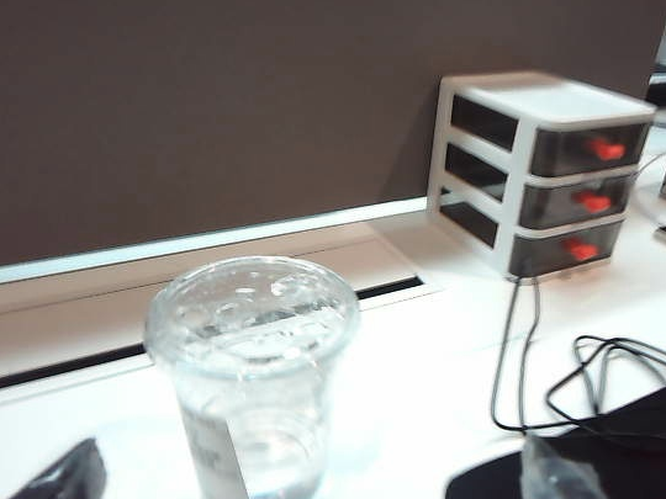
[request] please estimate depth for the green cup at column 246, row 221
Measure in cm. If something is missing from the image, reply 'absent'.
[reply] absent
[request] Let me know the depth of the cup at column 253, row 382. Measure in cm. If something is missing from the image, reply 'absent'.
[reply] Approximately 22.8 cm
